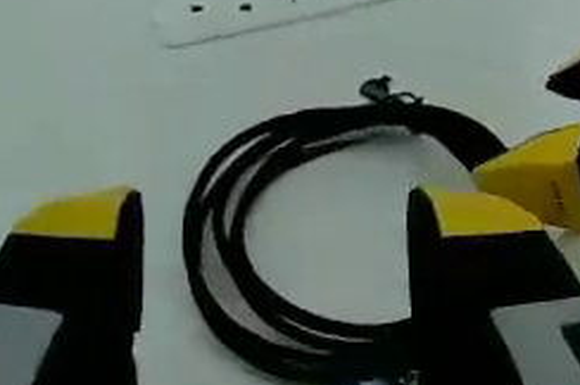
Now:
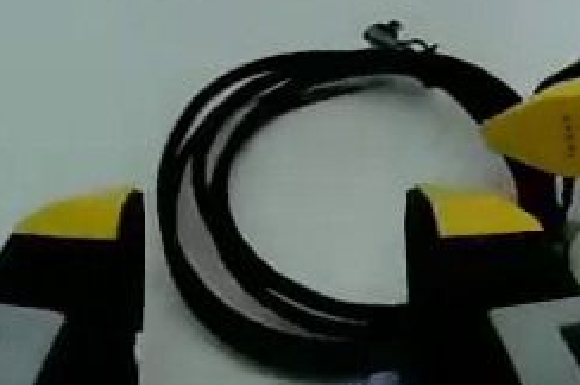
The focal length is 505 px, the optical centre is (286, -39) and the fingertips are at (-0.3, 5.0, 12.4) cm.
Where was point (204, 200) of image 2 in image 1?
[223, 245]
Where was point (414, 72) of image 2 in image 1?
[405, 122]
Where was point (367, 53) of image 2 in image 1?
[363, 108]
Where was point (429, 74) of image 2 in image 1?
[418, 123]
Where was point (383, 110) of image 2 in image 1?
[380, 160]
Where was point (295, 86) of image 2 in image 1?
[300, 143]
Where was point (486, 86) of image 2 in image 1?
[474, 135]
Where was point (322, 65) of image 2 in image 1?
[323, 122]
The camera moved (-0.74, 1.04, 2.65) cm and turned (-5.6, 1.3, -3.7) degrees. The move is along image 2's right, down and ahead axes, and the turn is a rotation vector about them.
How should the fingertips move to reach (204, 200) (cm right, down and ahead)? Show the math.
In image 1: (223, 245)
Lens distortion: too large to triangulate
Estimated depth ≈ 14.7 cm
Right of the camera ≈ -2.6 cm
Down from the camera ≈ 7.6 cm
From the fingertips = (right, down, depth) − fingertips = (-2.6, 7.6, 14.7) − (-0.3, 5.0, 12.4) = (-2.3, 2.6, 2.3) cm
Between the fingers? no
